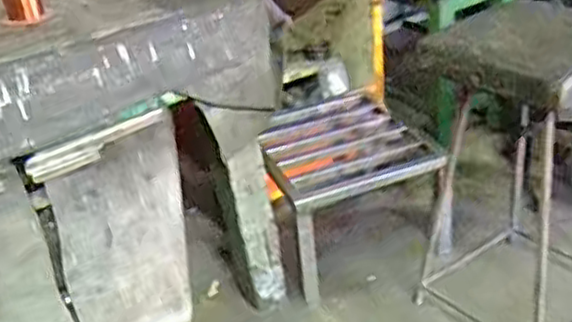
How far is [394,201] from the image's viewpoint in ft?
5.115

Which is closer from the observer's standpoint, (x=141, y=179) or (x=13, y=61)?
(x=13, y=61)

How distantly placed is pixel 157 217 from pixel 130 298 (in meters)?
0.143

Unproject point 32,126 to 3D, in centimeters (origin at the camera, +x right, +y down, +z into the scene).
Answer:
(-31.8, -4.3, 91.7)

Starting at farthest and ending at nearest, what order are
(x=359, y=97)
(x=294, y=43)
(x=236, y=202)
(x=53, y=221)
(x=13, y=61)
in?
(x=294, y=43), (x=359, y=97), (x=236, y=202), (x=53, y=221), (x=13, y=61)

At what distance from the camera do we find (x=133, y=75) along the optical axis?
3.202 ft

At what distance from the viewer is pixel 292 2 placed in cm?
163.3

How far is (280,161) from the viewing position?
1.278 meters

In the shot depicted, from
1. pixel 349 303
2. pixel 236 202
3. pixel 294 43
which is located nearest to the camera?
pixel 236 202

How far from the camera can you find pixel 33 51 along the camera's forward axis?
93.7cm

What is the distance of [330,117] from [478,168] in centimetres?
37.9

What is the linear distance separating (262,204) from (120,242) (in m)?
0.238

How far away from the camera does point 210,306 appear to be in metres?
1.301

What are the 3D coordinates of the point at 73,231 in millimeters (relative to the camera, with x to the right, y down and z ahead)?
(-302, 100, 1032)

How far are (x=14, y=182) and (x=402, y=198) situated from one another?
87.2 centimetres

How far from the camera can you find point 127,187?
1041mm

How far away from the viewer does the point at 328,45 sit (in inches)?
68.14

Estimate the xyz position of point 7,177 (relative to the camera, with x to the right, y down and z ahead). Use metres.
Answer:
(-0.354, 0.021, 0.929)

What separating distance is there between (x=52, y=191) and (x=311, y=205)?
43.3cm

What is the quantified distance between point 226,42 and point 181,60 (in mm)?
69

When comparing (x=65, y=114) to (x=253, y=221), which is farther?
(x=253, y=221)

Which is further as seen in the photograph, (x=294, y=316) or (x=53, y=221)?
(x=294, y=316)

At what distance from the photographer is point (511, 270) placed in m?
1.323
